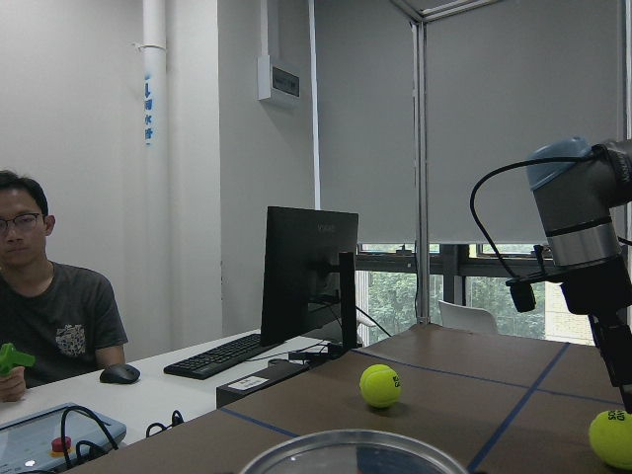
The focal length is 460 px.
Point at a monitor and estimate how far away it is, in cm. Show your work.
Pixel: (310, 244)
Opposite edges: (309, 331), (315, 211)
Apparent size = sqrt((315 - 309)^2 + (331 - 211)^2) = 120 px
True size: about 31.5 cm
Depth = focal length * true size / apparent size = 460 * 31.5 / 120 = 120.8 cm
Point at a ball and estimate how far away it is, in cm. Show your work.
Pixel: (380, 387)
Opposite edges: (380, 364), (380, 407)
Apparent size = 407 - 364 = 43 px
True size: about 6.6 cm
Depth = focal length * true size / apparent size = 460 * 6.6 / 43 = 70.6 cm
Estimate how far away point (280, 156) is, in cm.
274.4
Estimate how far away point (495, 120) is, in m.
2.02
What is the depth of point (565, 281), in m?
0.55
